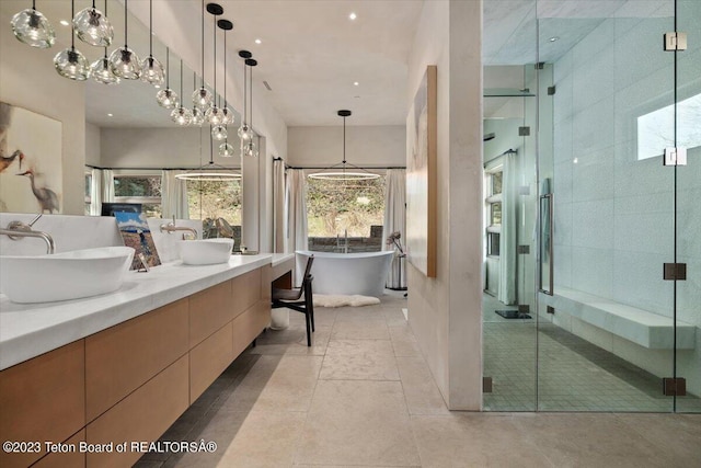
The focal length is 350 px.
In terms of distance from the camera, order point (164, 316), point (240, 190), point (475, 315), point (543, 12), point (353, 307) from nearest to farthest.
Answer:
1. point (164, 316)
2. point (475, 315)
3. point (543, 12)
4. point (240, 190)
5. point (353, 307)

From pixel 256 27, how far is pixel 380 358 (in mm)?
3262

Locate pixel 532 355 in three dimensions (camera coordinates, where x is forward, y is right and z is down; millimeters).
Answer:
(2320, 1193, 795)

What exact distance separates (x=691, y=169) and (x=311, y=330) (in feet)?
10.7

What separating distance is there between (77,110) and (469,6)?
2229mm

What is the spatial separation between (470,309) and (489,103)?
1292mm

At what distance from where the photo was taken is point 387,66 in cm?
428

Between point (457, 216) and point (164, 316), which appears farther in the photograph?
point (457, 216)

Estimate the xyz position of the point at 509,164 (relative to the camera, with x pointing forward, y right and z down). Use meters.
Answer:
(2.43, 1.09, -0.47)

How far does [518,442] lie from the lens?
1822mm

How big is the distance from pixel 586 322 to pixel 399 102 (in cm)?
408

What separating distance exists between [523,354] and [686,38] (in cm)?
222

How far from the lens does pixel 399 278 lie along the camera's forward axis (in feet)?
21.3

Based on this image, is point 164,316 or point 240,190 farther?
point 240,190

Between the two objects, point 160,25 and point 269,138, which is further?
point 269,138

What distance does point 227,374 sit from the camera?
8.75ft

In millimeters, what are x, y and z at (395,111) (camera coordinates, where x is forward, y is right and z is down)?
(5863, 751, -2028)

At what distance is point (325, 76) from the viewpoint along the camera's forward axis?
4.54 meters

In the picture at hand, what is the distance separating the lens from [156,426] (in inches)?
54.7

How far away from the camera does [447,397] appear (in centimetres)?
218

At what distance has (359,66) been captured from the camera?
4.27 meters

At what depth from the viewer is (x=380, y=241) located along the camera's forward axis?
6918 millimetres

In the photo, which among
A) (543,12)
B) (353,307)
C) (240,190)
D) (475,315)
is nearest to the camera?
(475,315)
